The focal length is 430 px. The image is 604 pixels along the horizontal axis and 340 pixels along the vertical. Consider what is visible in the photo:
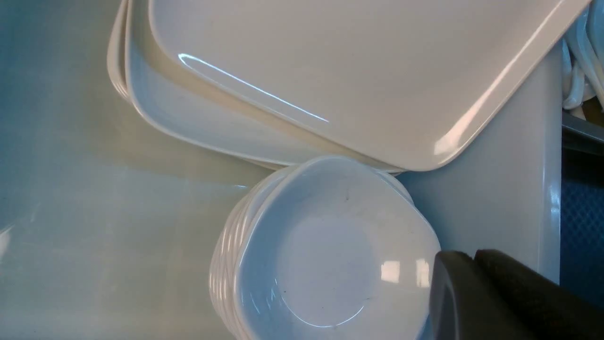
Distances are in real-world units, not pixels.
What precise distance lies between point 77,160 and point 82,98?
0.045 meters

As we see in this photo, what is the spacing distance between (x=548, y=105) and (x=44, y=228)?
33.9 centimetres

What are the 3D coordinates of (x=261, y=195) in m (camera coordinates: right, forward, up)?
(-0.025, 0.250, -0.012)

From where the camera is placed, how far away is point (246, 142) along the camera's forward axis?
290mm

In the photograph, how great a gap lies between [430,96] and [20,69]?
0.300m

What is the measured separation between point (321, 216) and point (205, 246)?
3.90 inches

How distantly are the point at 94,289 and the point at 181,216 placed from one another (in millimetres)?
74

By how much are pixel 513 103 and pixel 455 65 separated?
0.062 m

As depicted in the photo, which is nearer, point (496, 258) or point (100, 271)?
point (496, 258)

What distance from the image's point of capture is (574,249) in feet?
1.514

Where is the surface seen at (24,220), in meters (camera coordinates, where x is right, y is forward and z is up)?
(-0.183, 0.281, -0.030)

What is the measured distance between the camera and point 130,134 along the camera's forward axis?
1.026 feet

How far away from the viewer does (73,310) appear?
0.932 feet

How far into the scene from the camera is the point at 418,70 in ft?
1.112

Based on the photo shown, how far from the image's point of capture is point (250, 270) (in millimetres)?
244

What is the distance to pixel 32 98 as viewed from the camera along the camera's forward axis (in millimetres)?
293

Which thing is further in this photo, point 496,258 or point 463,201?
point 463,201

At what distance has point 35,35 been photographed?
301 mm

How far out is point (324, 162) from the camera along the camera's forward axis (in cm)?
25.8

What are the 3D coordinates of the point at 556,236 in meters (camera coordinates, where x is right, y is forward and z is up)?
(0.153, 0.259, -0.037)
